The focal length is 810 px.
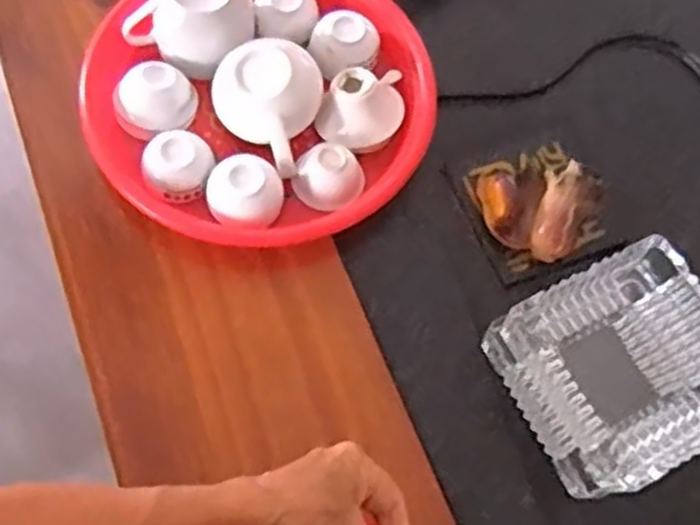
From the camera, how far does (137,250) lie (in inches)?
22.27

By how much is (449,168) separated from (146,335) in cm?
25.2

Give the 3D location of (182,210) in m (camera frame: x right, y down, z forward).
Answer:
(-0.120, -0.037, 0.568)

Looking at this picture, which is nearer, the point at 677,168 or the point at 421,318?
the point at 421,318

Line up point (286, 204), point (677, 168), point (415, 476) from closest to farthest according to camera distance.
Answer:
point (415, 476), point (286, 204), point (677, 168)

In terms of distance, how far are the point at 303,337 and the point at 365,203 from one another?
10.1cm

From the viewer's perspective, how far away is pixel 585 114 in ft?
2.13

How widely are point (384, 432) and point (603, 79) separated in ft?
1.11

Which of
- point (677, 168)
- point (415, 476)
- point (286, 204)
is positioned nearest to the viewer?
point (415, 476)

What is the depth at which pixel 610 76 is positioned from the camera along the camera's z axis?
2.163 ft

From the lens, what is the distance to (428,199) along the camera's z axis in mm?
599

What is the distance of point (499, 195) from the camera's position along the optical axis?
0.58 m

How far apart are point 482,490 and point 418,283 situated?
0.463 feet

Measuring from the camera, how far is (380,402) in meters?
0.54

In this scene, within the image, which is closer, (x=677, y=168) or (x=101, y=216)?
(x=101, y=216)

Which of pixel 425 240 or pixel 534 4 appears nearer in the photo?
pixel 425 240

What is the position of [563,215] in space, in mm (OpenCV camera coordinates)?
(146, -33, 573)

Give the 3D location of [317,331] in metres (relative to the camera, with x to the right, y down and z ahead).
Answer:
(-0.023, 0.047, 0.552)

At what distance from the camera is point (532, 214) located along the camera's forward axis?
0.59m

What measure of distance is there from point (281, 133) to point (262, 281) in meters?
0.10

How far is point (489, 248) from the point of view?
23.17 inches

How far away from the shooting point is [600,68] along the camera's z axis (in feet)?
2.17

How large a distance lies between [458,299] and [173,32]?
0.29m
